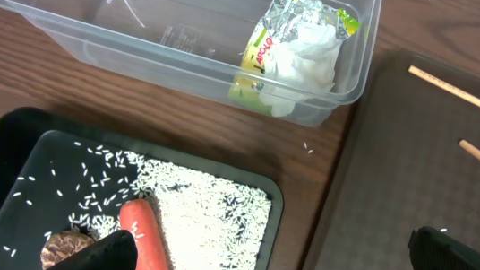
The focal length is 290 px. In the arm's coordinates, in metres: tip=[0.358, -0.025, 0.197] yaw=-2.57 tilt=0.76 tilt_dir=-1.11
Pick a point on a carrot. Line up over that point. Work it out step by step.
Carrot: at (138, 217)
Spot straight below the gripper: (250, 235)
Gap right in the image ≈ -0.101 m
Gap up in the image ≈ 0.014 m
Image right, in the arm's axes = (cos(yaw), sin(yaw)) = (cos(-2.57), sin(-2.57)) = (-0.841, -0.541)
Image up, in the arm's axes = (-sin(yaw), cos(yaw)) = (0.541, -0.841)
Move = gap right × image right + gap up × image up = -0.101 × (-0.841, -0.541) + 0.014 × (0.541, -0.841) = (0.093, 0.043) m
New position = tip + move = (0.358, -0.025) + (0.093, 0.043) = (0.451, 0.018) m
Distance to move = √(0.093² + 0.043²) = 0.102 m
Lined up before moving (within 0.02 m)? 0.102 ≥ 0.02, so no
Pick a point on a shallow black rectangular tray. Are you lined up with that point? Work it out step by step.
Shallow black rectangular tray: at (32, 136)
Spot straight below the gripper: (250, 235)
Gap right in the image ≈ -0.222 m
Gap up in the image ≈ 0.091 m
Image right, in the arm's axes = (cos(yaw), sin(yaw)) = (cos(-2.57), sin(-2.57)) = (-0.841, -0.541)
Image up, in the arm's axes = (-sin(yaw), cos(yaw)) = (0.541, -0.841)
Move = gap right × image right + gap up × image up = -0.222 × (-0.841, -0.541) + 0.091 × (0.541, -0.841) = (0.236, 0.044) m
New position = tip + move = (0.358, -0.025) + (0.236, 0.044) = (0.594, 0.019) m
Distance to move = √(0.236² + 0.044²) = 0.240 m
Lined up (within 0.02 m)? 0.240 ≥ 0.02, so no
